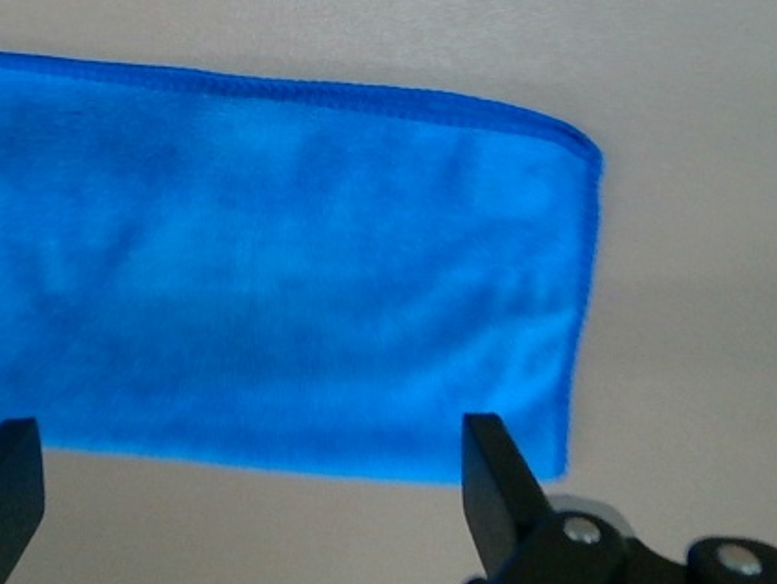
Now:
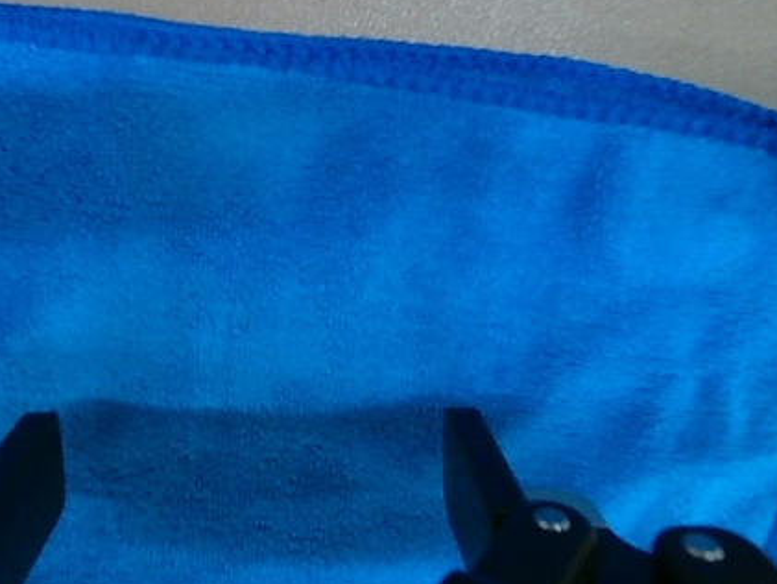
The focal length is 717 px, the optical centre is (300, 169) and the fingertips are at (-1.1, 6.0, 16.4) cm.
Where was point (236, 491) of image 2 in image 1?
[258, 339]
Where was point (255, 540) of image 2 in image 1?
[269, 366]
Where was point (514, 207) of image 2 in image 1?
[413, 175]
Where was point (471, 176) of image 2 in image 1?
[388, 158]
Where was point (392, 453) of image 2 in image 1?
[347, 316]
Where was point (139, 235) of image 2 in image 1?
[202, 193]
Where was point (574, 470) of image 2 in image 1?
[450, 326]
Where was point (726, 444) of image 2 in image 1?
[535, 308]
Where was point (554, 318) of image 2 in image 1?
[437, 238]
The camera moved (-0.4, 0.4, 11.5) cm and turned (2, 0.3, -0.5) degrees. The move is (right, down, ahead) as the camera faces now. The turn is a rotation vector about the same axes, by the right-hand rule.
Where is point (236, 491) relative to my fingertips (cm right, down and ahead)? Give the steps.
In image 1: (258, 339)
Lens distortion: small
With the camera's turn undone = (258, 339) rotated by (-2, -0.3, 0.5) degrees = (252, 365)
Parallax in y = 365 − 491 = -126 px
Pixels from centre = 365 − 169 = 196 px
Depth = (focal length × move down − pixels from centre × move ahead) ÷ parallax = (717 × 0.4 − 196 × 11.5) ÷ (-126) = (286.8 − 2254) ÷ (-126) = -1967.2 ÷ (-126) = 15.6 cm
Right of the camera = (x − centre x) × depth ÷ focal length = (236 − 300) × 15.6 ÷ 717 = -1.4 cm
Down from the camera = (y − centre y) × depth ÷ focal length = (491 − 169) × 15.6 ÷ 717 = 7.0 cm
From the fingertips = (right, down, depth) − fingertips = (-1.4, 7.0, 15.6) − (-1.1, 6.0, 16.4) = (-0.3, 1.0, -0.8) cm
Between the fingers? yes
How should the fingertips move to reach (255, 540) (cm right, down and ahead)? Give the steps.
In image 1: (269, 366)
Lens distortion: small
With the camera's turn undone = (269, 366) rotated by (-2, -0.3, 0.5) degrees = (263, 393)
Parallax in y = 393 − 540 = -147 px
Pixels from centre = 393 − 169 = 224 px
Depth = (focal length × move down − pixels from centre × move ahead) ÷ parallax = (717 × 0.4 − 224 × 11.5) ÷ (-147) = (286.8 − 2576) ÷ (-147) = -2289.2 ÷ (-147) = 15.6 cm
Right of the camera = (x − centre x) × depth ÷ focal length = (255 − 300) × 15.6 ÷ 717 = -1.0 cm
Down from the camera = (y − centre y) × depth ÷ focal length = (540 − 169) × 15.6 ÷ 717 = 8.1 cm
From the fingertips = (right, down, depth) − fingertips = (-1.0, 8.1, 15.6) − (-1.1, 6.0, 16.4) = (0.1, 2.1, -0.8) cm
Between the fingers? no
